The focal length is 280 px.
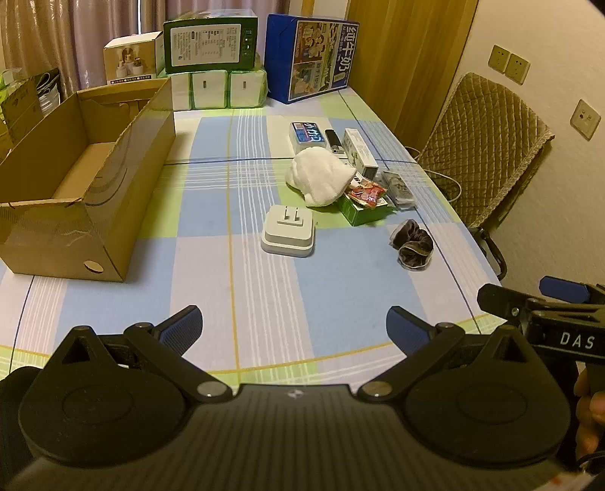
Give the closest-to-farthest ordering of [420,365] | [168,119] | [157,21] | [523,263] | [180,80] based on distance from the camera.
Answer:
1. [420,365]
2. [168,119]
3. [180,80]
4. [523,263]
5. [157,21]

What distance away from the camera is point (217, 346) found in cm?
26.8

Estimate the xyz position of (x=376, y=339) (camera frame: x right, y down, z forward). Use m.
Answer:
(0.092, 0.112, 0.295)

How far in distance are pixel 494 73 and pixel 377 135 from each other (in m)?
0.60

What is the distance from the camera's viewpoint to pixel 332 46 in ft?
1.98

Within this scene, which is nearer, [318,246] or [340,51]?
[318,246]

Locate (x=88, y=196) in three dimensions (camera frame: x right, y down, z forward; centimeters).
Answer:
(-18.6, -3.9, 20.2)

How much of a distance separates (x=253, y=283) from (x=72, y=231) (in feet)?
0.69

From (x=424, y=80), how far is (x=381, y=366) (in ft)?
3.52

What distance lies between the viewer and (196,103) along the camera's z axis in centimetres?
57.0

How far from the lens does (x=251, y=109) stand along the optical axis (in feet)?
2.02

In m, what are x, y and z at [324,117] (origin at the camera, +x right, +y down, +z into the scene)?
(0.069, -0.293, 0.630)

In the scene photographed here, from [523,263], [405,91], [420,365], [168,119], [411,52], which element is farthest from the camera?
[405,91]

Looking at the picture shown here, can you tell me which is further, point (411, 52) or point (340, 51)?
point (411, 52)

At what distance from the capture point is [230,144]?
0.50 m

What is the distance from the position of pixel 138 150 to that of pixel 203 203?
4.93 inches

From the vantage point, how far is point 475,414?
4.3cm

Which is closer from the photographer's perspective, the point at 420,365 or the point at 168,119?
the point at 420,365

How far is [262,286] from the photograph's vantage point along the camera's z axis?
32.1 cm

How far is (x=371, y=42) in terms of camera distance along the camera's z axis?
0.74 metres

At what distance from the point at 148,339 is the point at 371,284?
30.0cm

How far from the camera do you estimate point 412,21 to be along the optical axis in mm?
691

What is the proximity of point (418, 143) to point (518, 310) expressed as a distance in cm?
106.9
